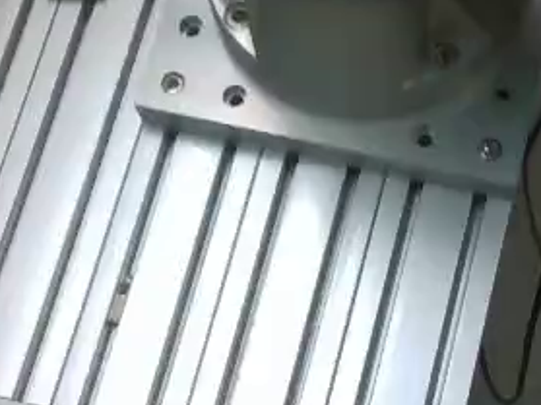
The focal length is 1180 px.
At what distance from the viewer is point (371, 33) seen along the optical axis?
0.482m

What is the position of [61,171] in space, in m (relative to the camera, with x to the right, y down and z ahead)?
(-0.099, -0.015, 0.570)

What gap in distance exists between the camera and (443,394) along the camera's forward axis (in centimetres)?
51.3

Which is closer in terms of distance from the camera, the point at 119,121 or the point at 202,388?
the point at 202,388

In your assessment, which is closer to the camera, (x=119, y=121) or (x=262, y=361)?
(x=262, y=361)

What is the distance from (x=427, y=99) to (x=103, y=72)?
163mm

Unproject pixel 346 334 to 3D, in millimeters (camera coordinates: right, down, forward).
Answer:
(34, 59, 528)

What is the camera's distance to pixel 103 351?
1.779 ft

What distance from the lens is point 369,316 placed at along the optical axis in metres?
0.528

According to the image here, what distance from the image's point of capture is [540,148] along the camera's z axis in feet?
4.492

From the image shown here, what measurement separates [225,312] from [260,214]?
49 mm

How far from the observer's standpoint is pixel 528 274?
4.333 ft

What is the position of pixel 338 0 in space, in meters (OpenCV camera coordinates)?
(0.027, -0.079, 0.465)

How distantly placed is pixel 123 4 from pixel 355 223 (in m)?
0.163

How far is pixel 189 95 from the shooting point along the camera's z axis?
551 millimetres

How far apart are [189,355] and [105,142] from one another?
11.5 centimetres

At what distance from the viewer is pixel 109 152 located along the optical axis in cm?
57.2

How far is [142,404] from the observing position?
0.526 metres

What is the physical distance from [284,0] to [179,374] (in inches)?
6.82

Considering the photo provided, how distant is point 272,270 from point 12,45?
7.01 inches

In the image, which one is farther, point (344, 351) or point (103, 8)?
point (103, 8)
